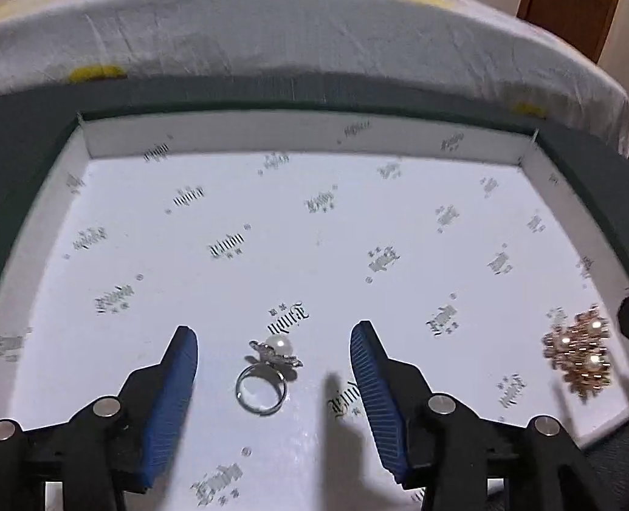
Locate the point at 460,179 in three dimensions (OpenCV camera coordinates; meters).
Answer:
(0.101, -0.051, 0.238)

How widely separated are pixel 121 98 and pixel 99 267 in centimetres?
22.2

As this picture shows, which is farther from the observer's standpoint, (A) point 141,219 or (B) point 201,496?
(A) point 141,219

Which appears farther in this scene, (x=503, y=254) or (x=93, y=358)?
(x=503, y=254)

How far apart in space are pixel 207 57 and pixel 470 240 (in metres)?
0.329

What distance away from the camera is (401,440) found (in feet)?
0.238

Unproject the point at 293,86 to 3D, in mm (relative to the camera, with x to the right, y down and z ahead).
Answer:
(-18, -167, 341)

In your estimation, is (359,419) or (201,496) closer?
(201,496)

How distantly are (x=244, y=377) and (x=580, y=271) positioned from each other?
0.216 m

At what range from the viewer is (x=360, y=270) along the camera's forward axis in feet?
0.581

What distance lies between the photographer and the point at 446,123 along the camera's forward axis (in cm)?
23.1

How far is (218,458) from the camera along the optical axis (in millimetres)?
114

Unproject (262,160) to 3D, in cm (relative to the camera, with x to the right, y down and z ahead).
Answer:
(-3.1, -5.8, 22.0)

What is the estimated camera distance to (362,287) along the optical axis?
0.171 metres

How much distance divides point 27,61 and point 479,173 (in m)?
0.507

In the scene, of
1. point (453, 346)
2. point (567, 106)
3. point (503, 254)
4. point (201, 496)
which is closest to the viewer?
point (201, 496)

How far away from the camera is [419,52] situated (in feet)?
1.231

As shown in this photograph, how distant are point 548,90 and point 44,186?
1.878 ft

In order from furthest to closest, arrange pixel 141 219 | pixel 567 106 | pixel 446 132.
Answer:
pixel 567 106, pixel 446 132, pixel 141 219

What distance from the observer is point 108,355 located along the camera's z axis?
130 mm

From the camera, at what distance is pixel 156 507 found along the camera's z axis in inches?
3.84

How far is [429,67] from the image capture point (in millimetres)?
386

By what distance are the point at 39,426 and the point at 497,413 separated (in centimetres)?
18.7
